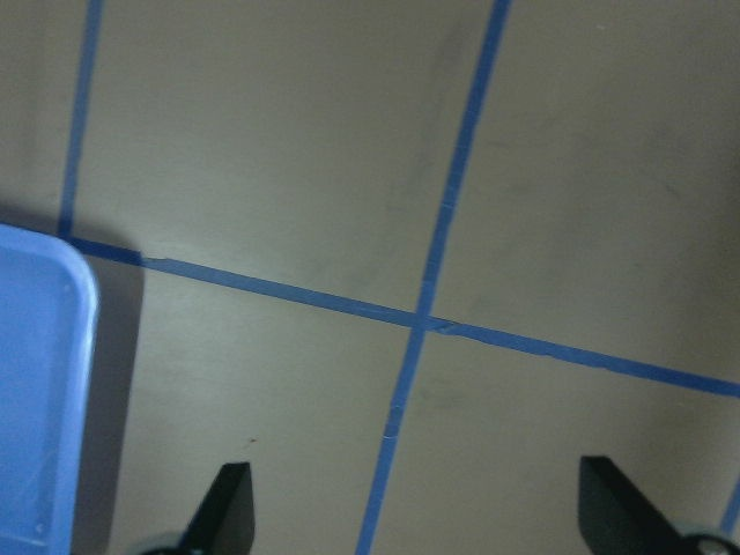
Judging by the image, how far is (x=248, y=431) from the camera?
0.377 m

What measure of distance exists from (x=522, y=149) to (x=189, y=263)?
0.226 metres

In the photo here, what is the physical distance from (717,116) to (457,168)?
0.510 feet

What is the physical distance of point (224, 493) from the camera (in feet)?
0.418

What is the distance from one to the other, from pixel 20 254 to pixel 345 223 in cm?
22.2

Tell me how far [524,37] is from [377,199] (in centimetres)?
12.9

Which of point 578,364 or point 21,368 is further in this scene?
point 21,368

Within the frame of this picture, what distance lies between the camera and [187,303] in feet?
1.188

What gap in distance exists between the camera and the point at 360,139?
33.5 cm

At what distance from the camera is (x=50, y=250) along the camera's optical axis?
32.8cm

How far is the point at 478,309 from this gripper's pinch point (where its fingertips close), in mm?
201

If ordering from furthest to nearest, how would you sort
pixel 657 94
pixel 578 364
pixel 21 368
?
pixel 21 368, pixel 578 364, pixel 657 94

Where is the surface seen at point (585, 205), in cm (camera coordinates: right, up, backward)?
(13.2, 4.5, -33.2)

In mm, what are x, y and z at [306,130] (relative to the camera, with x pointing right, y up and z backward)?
(-41, 92, -336)

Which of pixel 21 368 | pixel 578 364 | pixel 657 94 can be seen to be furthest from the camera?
pixel 21 368

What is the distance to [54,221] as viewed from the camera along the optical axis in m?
0.358

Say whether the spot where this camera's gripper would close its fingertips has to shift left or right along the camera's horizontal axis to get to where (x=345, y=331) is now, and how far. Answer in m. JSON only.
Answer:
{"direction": "left", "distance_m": 0.030}

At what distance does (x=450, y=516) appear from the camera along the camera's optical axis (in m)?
0.378

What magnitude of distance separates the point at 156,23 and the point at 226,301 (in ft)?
0.585

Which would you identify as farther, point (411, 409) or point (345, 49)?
point (411, 409)

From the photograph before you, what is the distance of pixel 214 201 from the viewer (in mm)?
348

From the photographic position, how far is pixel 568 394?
355 mm

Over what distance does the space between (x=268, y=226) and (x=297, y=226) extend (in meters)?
0.019

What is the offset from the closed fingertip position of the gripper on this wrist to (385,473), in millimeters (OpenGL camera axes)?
(-3, -79, -215)

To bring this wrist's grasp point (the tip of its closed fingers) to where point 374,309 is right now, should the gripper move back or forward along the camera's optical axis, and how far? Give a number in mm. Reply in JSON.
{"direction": "forward", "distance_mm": 194}

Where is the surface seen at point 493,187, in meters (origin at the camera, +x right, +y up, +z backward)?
(0.075, 0.056, -0.334)
